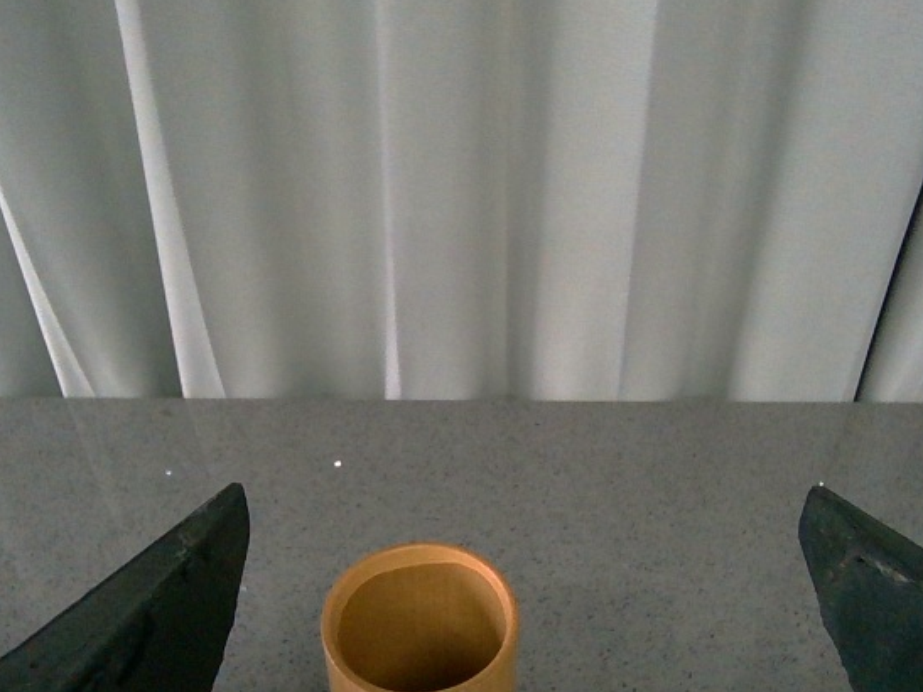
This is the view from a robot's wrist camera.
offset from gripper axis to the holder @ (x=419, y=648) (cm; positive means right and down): -3, 22
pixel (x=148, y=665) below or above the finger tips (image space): below
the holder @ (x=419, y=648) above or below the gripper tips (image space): below
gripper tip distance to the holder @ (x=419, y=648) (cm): 26
